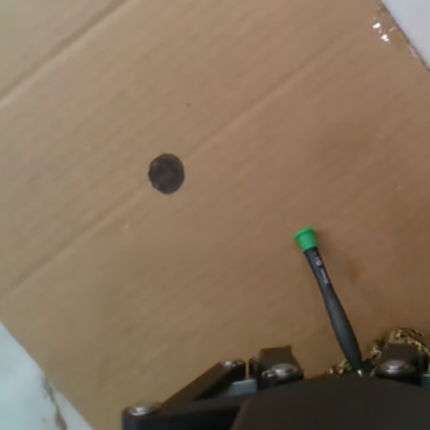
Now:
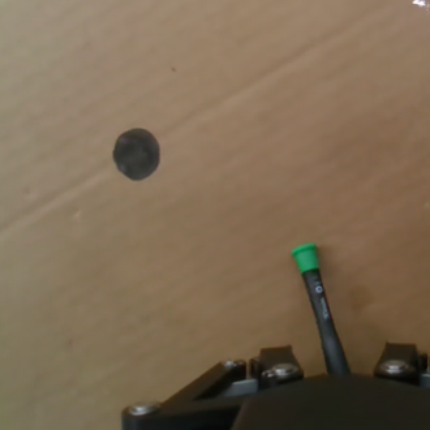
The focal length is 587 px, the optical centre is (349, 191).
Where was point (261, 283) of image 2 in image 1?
[274, 265]
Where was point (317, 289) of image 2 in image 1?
[317, 263]
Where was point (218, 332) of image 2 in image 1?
[244, 309]
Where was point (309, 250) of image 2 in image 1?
[308, 233]
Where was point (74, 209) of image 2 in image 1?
[123, 222]
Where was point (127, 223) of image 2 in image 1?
[164, 229]
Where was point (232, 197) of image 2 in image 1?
[243, 199]
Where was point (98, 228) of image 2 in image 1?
[142, 235]
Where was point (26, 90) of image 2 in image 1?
[77, 134]
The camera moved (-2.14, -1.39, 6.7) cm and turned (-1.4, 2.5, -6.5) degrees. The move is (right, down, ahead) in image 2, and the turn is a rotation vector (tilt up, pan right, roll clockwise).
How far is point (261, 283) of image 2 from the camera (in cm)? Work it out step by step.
In image 1: (274, 265)
Lens distortion: small
With the camera's turn undone = (274, 265) rotated by (1.4, -2.5, 6.5) degrees = (241, 241)
Shift in y = 241 − 283 = -42 px
Pixels from centre = 241 − 191 = 50 px
Depth = (focal length × move down − pixels from centre × move ahead) ÷ shift = (587 × (-1.39) − 50 × 6.7) ÷ (-42) = (-815.93 − 335) ÷ (-42) = -1150.93 ÷ (-42) = 27.4 cm
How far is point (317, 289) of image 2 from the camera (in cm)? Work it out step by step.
In image 1: (317, 263)
Lens distortion: small
With the camera's turn undone = (317, 263) rotated by (1.4, -2.5, 6.5) degrees = (284, 243)
Shift in y = 243 − 289 = -46 px
Pixels from centre = 243 − 191 = 52 px
Depth = (focal length × move down − pixels from centre × move ahead) ÷ shift = (587 × (-1.39) − 52 × 6.7) ÷ (-46) = (-815.93 − 348.4) ÷ (-46) = -1164.33 ÷ (-46) = 25.3 cm
